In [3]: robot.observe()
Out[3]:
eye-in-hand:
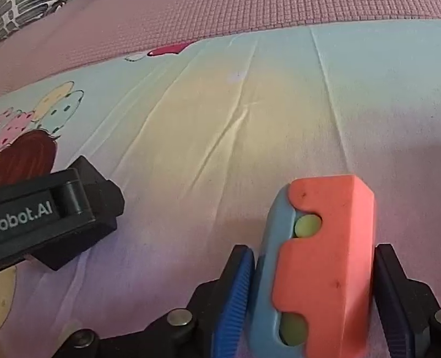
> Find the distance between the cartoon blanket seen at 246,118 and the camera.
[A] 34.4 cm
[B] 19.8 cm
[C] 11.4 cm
[B]
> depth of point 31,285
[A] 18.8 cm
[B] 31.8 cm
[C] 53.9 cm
[A]
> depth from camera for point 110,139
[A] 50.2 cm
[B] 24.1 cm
[B]
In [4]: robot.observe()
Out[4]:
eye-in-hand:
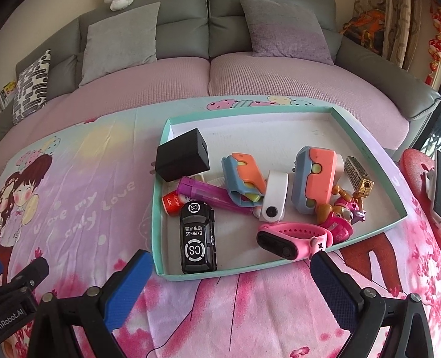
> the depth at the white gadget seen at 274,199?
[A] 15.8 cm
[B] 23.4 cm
[A]
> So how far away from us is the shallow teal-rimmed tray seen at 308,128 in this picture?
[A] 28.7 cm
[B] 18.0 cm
[A]
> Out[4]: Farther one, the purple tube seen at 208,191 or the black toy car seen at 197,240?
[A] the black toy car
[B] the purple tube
[B]
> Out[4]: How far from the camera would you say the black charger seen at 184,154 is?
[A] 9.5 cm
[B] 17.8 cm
[B]
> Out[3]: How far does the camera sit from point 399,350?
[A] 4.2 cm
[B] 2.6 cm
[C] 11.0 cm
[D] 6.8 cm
[D]
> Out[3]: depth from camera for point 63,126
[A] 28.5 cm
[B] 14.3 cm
[A]
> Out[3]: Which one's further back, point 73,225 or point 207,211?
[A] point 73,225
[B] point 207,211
[B]
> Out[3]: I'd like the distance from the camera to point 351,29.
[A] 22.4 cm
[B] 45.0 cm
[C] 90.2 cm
[A]
